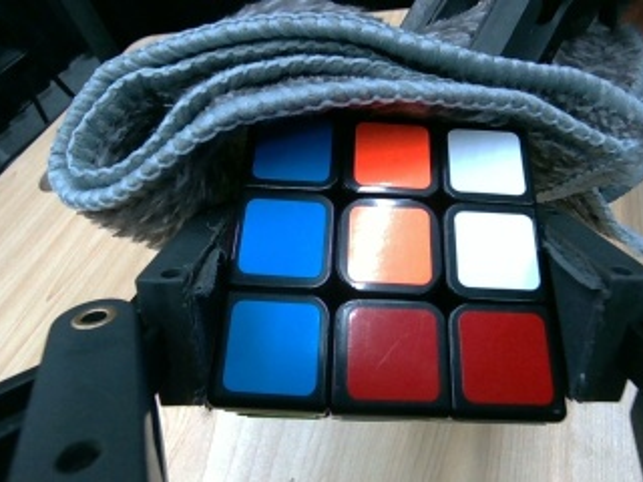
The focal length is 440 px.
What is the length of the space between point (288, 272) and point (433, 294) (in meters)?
0.027

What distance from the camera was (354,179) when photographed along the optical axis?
89mm

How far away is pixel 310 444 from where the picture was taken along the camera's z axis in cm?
20.6

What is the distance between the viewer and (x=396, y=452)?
0.192m

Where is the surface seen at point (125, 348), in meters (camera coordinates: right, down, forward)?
(-0.028, 0.016, 0.065)

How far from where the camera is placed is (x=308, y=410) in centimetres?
7.3

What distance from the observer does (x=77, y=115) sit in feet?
0.322

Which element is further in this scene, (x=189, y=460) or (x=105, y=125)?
(x=189, y=460)

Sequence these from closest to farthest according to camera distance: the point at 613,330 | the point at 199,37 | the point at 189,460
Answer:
1. the point at 613,330
2. the point at 199,37
3. the point at 189,460

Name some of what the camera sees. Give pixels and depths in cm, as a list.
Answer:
- puzzle cube (388, 266): 8.1 cm

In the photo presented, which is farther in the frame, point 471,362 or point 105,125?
point 105,125

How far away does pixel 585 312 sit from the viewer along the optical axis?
68 mm

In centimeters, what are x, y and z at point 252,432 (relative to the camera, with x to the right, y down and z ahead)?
(-3.4, 9.5, 21.7)

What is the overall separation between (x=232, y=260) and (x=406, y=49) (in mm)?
57

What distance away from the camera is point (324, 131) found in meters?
0.092

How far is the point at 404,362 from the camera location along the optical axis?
73 millimetres

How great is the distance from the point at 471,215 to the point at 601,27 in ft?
0.279

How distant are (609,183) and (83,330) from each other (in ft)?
0.401
